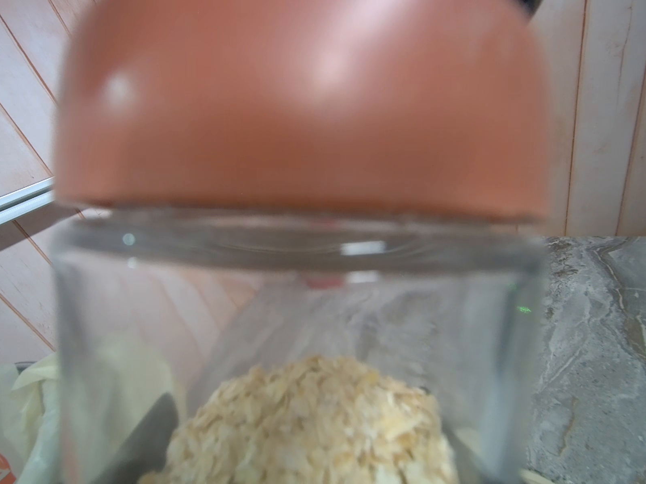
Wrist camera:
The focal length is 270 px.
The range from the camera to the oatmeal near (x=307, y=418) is seven centimetres.
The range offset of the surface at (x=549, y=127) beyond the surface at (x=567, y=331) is thirteen centimetres.
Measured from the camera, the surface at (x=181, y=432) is seven centimetres away.
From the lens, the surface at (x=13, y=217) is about thirty-two centimetres away.
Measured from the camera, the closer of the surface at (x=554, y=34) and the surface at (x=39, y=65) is the surface at (x=39, y=65).
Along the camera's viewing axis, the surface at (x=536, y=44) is forty-two centimetres out.
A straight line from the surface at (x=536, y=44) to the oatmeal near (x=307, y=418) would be fifty-five centimetres long.
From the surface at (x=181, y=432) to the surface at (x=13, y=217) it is forty-six centimetres.
